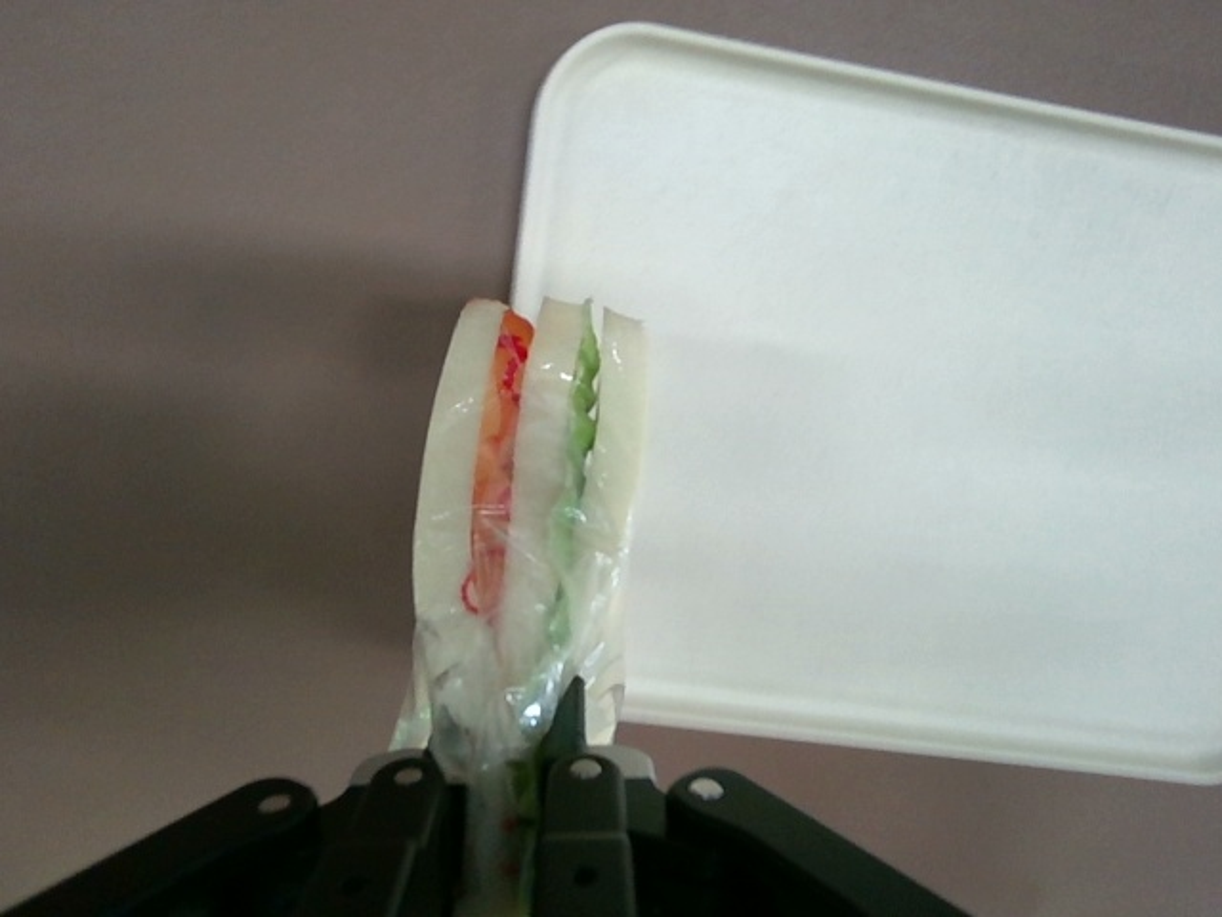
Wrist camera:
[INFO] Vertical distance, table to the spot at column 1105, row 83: 0.000 m
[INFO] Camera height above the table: 0.286 m
